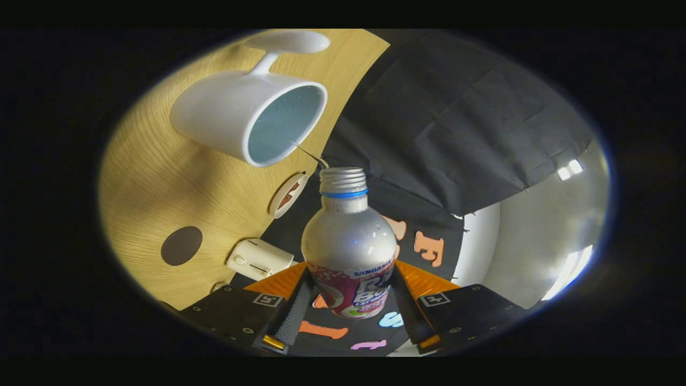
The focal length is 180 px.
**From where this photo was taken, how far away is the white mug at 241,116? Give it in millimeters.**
47 mm.

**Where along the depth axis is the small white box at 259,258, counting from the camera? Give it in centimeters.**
42.6 cm.

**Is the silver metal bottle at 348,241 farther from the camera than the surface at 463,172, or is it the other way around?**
The surface at 463,172.

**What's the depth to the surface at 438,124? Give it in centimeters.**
61.1 cm.

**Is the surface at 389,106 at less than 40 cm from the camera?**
No.

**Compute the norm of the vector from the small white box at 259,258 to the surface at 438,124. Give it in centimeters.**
86.7 cm.

